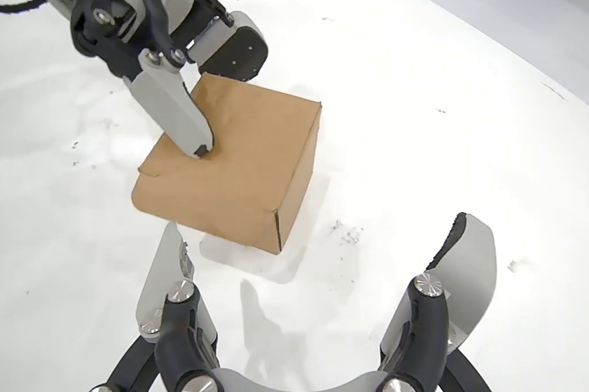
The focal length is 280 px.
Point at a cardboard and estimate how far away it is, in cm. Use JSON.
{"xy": [243, 193], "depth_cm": 14.8}
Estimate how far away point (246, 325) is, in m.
0.197
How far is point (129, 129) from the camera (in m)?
0.257
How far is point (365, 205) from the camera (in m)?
0.234
